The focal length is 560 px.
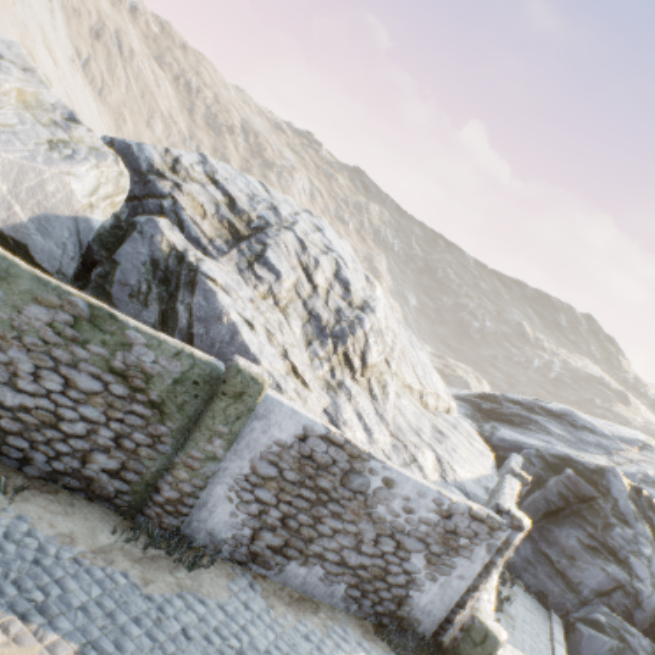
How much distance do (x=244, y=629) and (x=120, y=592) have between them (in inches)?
79.1

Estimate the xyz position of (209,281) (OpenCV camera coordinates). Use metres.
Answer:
(-2.44, -0.89, 11.72)

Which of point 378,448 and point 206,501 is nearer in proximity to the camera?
point 206,501

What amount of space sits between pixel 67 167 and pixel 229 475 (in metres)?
6.95

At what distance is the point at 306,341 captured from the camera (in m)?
15.9

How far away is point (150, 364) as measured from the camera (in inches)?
340

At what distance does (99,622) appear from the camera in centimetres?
676

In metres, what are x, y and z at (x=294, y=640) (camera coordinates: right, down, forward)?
(-0.54, 5.05, 8.61)

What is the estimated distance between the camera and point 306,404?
39.7ft

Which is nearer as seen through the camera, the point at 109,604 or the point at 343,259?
the point at 109,604

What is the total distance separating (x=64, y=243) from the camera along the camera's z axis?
447 inches

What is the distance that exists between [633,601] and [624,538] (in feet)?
6.39

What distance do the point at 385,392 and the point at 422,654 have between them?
8.30 metres

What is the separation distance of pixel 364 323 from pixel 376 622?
32.5ft

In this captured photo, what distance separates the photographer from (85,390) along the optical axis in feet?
28.1

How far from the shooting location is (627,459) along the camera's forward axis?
24.4m

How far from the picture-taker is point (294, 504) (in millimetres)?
9587

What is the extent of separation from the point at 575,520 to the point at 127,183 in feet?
57.0

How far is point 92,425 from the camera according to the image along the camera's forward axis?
870 centimetres

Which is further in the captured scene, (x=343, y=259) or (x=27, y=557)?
(x=343, y=259)

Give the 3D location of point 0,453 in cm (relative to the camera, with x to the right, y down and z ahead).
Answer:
(-510, 200, 854)

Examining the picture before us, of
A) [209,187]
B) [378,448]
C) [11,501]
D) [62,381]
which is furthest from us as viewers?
[209,187]

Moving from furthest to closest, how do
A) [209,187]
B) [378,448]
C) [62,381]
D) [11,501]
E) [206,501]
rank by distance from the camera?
[209,187]
[378,448]
[206,501]
[62,381]
[11,501]
